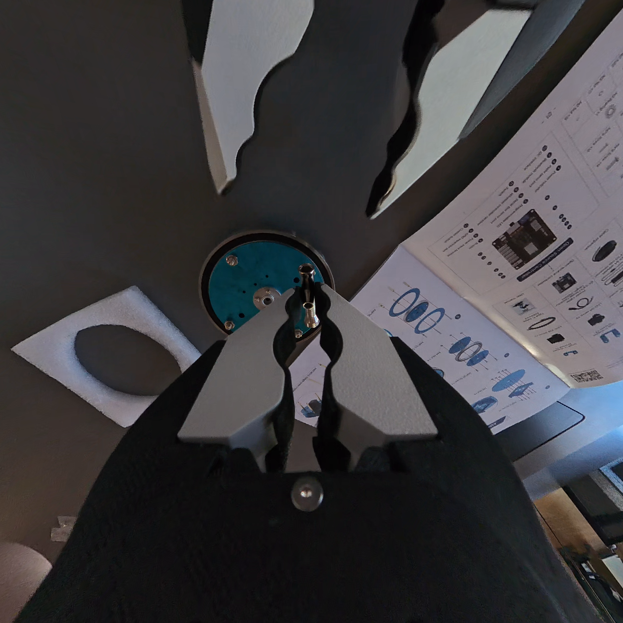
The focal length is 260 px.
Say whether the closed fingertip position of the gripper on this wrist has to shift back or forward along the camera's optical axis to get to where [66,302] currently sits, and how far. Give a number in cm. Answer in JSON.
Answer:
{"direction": "forward", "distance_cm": 4.9}

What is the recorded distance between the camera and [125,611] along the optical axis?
0.04 metres

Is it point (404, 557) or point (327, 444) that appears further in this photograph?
point (327, 444)

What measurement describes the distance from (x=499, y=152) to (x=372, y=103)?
0.08m

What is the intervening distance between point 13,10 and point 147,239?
11.2cm

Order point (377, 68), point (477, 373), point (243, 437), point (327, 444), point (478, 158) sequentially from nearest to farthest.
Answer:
1. point (243, 437)
2. point (377, 68)
3. point (478, 158)
4. point (477, 373)
5. point (327, 444)

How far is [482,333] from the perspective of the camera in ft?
0.80

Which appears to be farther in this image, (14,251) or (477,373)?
(477,373)

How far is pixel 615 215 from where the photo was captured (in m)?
0.18

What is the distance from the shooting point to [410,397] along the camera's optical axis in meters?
0.07

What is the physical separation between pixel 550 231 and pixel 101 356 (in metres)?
0.37

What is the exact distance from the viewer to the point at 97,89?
0.457 ft

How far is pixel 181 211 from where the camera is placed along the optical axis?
0.570 ft

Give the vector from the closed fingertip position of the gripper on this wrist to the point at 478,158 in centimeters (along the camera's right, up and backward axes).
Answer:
(10.9, 8.6, -1.5)

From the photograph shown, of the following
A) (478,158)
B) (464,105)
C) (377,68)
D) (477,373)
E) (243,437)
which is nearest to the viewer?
(243,437)

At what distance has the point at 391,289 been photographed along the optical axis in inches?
8.43

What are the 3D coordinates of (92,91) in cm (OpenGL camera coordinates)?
(-11.7, 11.8, -14.0)

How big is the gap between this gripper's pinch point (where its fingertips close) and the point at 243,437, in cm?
10.0

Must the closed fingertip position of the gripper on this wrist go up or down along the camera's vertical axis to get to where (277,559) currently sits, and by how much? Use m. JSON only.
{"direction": "down", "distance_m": 0.053}

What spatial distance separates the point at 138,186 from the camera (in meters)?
0.16

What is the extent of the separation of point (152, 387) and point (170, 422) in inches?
9.00

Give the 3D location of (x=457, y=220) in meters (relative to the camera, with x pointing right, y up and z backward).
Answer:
(0.100, 0.062, -0.178)

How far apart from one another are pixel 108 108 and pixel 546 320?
13.72 inches

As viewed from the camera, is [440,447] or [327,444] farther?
[327,444]

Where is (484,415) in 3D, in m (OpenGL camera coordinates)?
(0.209, -0.126, -0.315)

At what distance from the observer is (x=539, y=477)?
51.39 inches

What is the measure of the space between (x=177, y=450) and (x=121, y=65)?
0.19 meters
